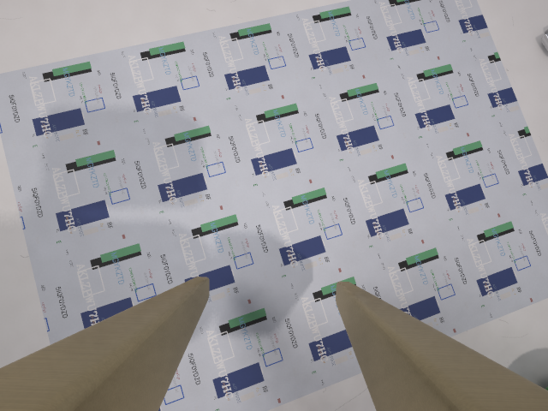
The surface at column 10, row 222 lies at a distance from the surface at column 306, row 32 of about 19 cm.
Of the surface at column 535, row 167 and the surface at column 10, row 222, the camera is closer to the surface at column 10, row 222.
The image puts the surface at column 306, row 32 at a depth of 18 cm.
